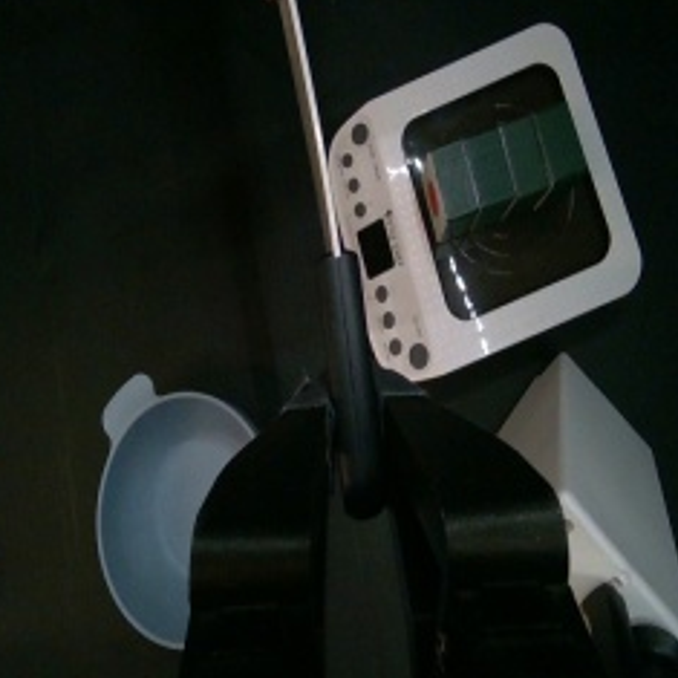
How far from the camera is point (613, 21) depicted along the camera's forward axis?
1.085ft

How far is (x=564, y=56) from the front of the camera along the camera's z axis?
313mm

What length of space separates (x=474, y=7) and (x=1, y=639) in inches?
19.51

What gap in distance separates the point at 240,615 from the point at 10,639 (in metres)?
0.357

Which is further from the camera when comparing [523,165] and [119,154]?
[119,154]

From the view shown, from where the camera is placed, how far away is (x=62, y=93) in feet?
1.225

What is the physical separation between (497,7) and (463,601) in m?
0.362

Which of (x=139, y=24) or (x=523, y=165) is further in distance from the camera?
(x=139, y=24)

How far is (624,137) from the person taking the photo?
31.7cm

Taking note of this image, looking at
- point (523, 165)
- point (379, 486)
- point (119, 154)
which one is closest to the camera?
point (379, 486)

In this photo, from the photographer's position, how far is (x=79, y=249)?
1.155 ft

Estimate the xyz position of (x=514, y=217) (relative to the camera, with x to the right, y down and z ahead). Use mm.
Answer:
(116, -60, 299)

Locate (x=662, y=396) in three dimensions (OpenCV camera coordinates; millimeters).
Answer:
(208, 28, 294)

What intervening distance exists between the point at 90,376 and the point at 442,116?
11.68 inches

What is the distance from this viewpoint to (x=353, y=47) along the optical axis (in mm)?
348

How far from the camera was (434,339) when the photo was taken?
0.298 meters

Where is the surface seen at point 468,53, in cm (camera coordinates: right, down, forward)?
(9.8, -16.1, 33.9)

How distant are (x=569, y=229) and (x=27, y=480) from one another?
412 millimetres

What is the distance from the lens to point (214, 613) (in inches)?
2.80

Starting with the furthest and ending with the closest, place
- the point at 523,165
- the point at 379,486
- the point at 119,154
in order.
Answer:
the point at 119,154 > the point at 523,165 > the point at 379,486

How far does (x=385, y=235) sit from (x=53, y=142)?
284 mm

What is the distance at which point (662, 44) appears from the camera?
324 millimetres
